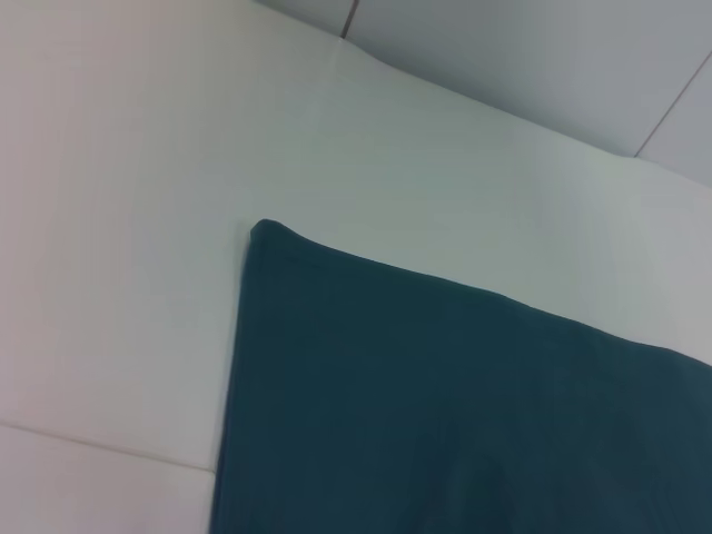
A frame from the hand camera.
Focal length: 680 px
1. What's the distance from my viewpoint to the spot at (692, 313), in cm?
approximately 57.3 centimeters
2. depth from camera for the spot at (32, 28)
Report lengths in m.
approximately 0.516 meters
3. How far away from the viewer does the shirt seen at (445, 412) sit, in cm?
approximately 36.9 centimeters
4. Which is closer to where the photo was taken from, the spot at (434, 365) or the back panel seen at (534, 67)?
the spot at (434, 365)
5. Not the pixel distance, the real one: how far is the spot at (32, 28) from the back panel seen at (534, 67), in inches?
approximately 19.9 inches
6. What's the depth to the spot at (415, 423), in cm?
approximately 35.4 centimeters
